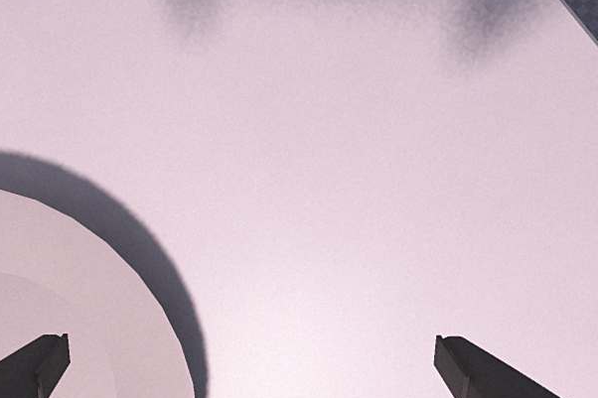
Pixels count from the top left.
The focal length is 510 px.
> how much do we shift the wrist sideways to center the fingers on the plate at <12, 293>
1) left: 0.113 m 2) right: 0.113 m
1)
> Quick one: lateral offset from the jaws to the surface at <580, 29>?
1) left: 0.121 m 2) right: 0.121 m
2)
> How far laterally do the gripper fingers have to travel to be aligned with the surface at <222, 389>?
Left: 0.013 m
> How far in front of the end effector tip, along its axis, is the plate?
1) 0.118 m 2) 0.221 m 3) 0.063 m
1)
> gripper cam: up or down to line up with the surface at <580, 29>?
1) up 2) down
1)
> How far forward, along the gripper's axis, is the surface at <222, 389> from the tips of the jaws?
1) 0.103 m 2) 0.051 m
1)
